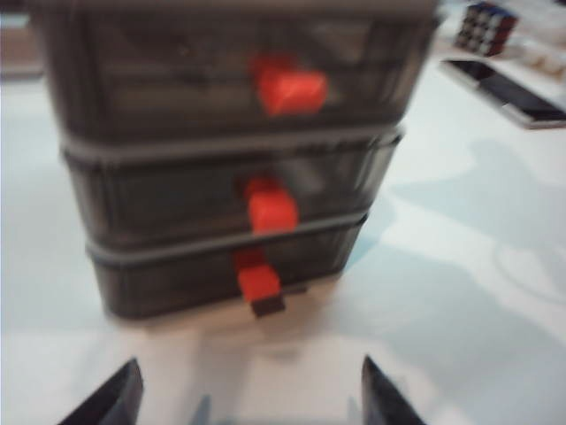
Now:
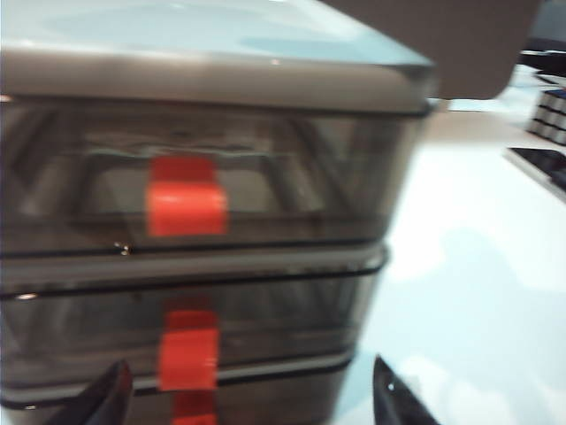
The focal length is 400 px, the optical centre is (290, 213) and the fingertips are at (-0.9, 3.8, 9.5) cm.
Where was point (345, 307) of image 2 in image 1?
[361, 177]
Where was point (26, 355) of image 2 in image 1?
[125, 225]
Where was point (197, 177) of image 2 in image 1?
[290, 68]
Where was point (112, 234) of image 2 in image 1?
[220, 117]
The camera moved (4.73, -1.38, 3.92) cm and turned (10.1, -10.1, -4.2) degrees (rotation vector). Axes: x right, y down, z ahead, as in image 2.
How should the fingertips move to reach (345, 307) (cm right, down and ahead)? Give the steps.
In image 1: (361, 177)
Lens distortion: small
Without the rotation = (361, 177) rotated by (-10.1, 10.1, 4.2) degrees = (437, 256)
Shift in x = 437 − 345 = 92 px
Pixels from centre = 437 − 290 = 147 px
Depth = (focal length × move right − pixels from centre × move ahead) / shift = (400 × 4.73 − 147 × 3.92) / 92 = (1892 − 576.24) / 92 = 1315.76 / 92 = 14.3 cm
Right of the camera = (x − centre x) × depth / focal length = (345 − 290) × 14.3 / 400 = 2.0 cm
Down from the camera = (y − centre y) × depth / focal length = (307 − 213) × 14.3 / 400 = 3.4 cm
Offset = (right, down, depth) − fingertips = (2.0, 3.4, 14.3) − (-0.9, 3.8, 9.5) = (2.9, -0.4, 4.8) cm
Between the fingers? no
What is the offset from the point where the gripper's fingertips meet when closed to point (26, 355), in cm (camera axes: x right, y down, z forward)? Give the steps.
In image 1: (125, 225)
Lens distortion: small
Without the rotation = (125, 225) rotated by (-10.1, 10.1, 4.2) degrees = (198, 285)
Shift in x = 198 − 26 = 172 px
Pixels from centre = 198 − 290 = -92 px
Depth = (focal length × move right − pixels from centre × move ahead) / shift = (400 × 4.73 − (-92) × 3.92) / 172 = (1892 − (-360.64)) / 172 = 2252.64 / 172 = 13.1 cm
Right of the camera = (x − centre x) × depth / focal length = (26 − 290) × 13.1 / 400 = -8.6 cm
Down from the camera = (y − centre y) × depth / focal length = (355 − 213) × 13.1 / 400 = 4.7 cm
Offset = (right, down, depth) − fingertips = (-8.6, 4.7, 13.1) − (-0.9, 3.8, 9.5) = (-7.7, 0.9, 3.6) cm
Between the fingers? no
